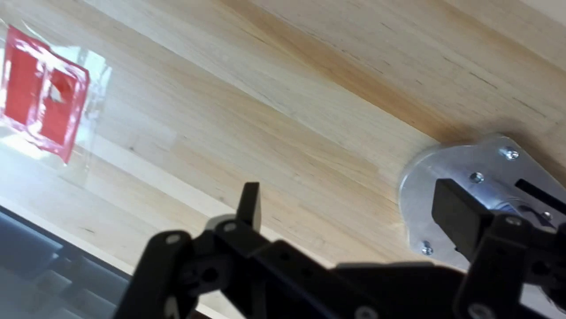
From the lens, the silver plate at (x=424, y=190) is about 0.415 m away.
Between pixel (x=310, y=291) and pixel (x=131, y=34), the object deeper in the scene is pixel (x=131, y=34).
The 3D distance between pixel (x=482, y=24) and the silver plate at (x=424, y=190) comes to 0.203 m.
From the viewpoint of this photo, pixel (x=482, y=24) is 0.361 m away.
